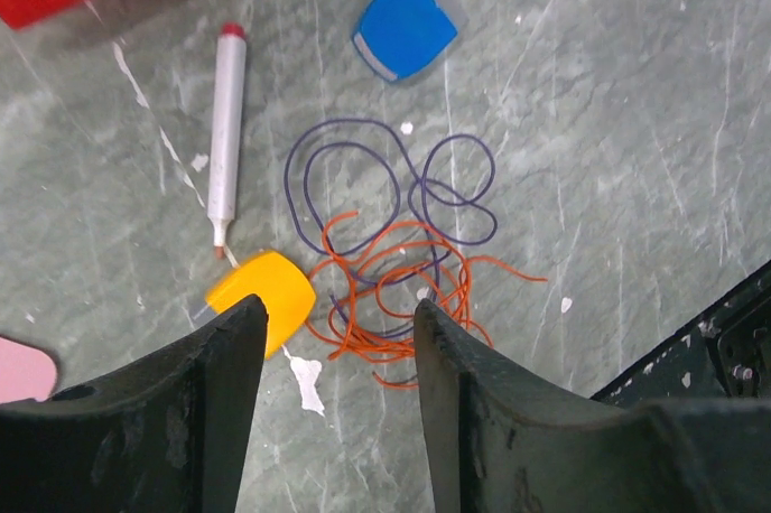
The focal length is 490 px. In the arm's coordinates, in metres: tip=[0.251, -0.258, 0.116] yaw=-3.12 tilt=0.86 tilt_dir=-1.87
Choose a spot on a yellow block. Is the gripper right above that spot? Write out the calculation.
Yellow block: pixel (269, 277)
Where the gripper would land: (281, 267)
Gap right in the picture ≈ -0.006 m
Gap up in the picture ≈ -0.004 m
Picture right, in the arm's axes = (cos(yaw), sin(yaw)) = (cos(-3.12), sin(-3.12)) = (-1.000, -0.022)
Picture up, in the arm's axes = (-sin(yaw), cos(yaw)) = (0.022, -1.000)
Move = gap right × picture right + gap up × picture up = -0.006 × (-1.000, -0.022) + (-0.004) × (0.022, -1.000) = (0.006, 0.004) m
Goal = tip + move = (0.251, -0.258) + (0.006, 0.004) = (0.257, -0.254) m
Length of the move = √(0.006² + 0.004²) = 0.007 m
Lined up (within 0.02 m)? 0.007 < 0.02, so yes
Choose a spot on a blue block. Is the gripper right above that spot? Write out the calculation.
Blue block: pixel (410, 22)
Where the gripper would land: (281, 267)
Gap right in the picture ≈ 0.065 m
Gap up in the picture ≈ 0.123 m
Picture right, in the arm's axes = (cos(yaw), sin(yaw)) = (cos(-3.12), sin(-3.12)) = (-1.000, -0.022)
Picture up, in the arm's axes = (-sin(yaw), cos(yaw)) = (0.022, -1.000)
Move = gap right × picture right + gap up × picture up = 0.065 × (-1.000, -0.022) + 0.123 × (0.022, -1.000) = (-0.062, -0.124) m
Goal = tip + move = (0.251, -0.258) + (-0.062, -0.124) = (0.189, -0.382) m
Length of the move = √((-0.062)² + (-0.124)²) = 0.139 m
Lined up (within 0.02 m)? 0.139 ≥ 0.02, so no
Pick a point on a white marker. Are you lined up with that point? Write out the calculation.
White marker: pixel (232, 45)
Where the gripper would land: (281, 267)
Gap right in the picture ≈ -0.022 m
Gap up in the picture ≈ 0.105 m
Picture right, in the arm's axes = (cos(yaw), sin(yaw)) = (cos(-3.12), sin(-3.12)) = (-1.000, -0.022)
Picture up, in the arm's axes = (-sin(yaw), cos(yaw)) = (0.022, -1.000)
Move = gap right × picture right + gap up × picture up = -0.022 × (-1.000, -0.022) + 0.105 × (0.022, -1.000) = (0.024, -0.105) m
Goal = tip + move = (0.251, -0.258) + (0.024, -0.105) = (0.275, -0.363) m
Length of the move = √(0.024² + (-0.105)²) = 0.108 m
Lined up (within 0.02 m)? 0.108 ≥ 0.02, so no
